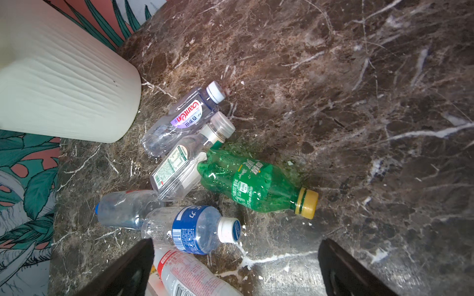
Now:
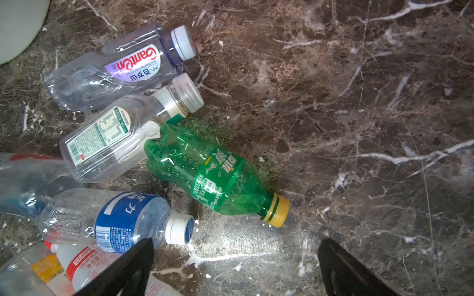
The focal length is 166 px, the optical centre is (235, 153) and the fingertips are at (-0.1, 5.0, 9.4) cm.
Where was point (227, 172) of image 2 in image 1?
[255, 174]
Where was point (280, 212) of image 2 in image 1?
[308, 203]
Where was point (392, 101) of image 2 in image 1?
[415, 77]
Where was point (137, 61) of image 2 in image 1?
[188, 113]
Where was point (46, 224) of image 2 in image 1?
[145, 232]
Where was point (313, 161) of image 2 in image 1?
[340, 155]
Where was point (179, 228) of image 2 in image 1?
[227, 227]
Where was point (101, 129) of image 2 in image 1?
[171, 161]
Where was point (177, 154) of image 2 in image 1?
[220, 169]
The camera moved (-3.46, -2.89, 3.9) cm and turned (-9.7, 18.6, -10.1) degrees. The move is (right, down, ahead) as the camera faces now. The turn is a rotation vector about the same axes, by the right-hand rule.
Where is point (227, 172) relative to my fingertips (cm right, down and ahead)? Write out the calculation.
Match in image 1: (255, 174)
Lens distortion: small
Without the rotation = (255, 174) rotated by (9.7, -18.6, 10.1) degrees = (199, 144)
Shift in x = 199 - 227 = -28 px
Pixels from centre = 199 - 235 = -36 px
Depth = (focal length * move right - pixels from centre * move ahead) / shift = (166 * (-3.46) - (-36) * 3.9) / (-28) = (-574.36 - (-140.4)) / (-28) = -433.96 / (-28) = 15.5 cm
Right of the camera = (x - centre x) * depth / focal length = (227 - 235) * 15.5 / 166 = -0.7 cm
Down from the camera = (y - centre y) * depth / focal length = (172 - 153) * 15.5 / 166 = 1.8 cm
From the fingertips = (right, down, depth) - fingertips = (-0.7, 1.8, 15.5) - (-0.1, 5.0, 9.4) = (-0.6, -3.2, 6.1) cm
Between the fingers? no
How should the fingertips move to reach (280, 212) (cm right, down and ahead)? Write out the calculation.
Match in image 1: (308, 203)
Lens distortion: small
Without the rotation = (308, 203) rotated by (9.7, -18.6, 10.1) degrees = (242, 177)
Shift in x = 242 - 280 = -38 px
Pixels from centre = 242 - 235 = 7 px
Depth = (focal length * move right - pixels from centre * move ahead) / shift = (166 * (-3.46) - 7 * 3.9) / (-38) = (-574.36 - 27.3) / (-38) = -601.66 / (-38) = 15.8 cm
Right of the camera ~ 4.3 cm
Down from the camera ~ 5.3 cm
From the fingertips = (right, down, depth) - fingertips = (4.3, 5.3, 15.8) - (-0.1, 5.0, 9.4) = (4.4, 0.3, 6.4) cm
Between the fingers? no
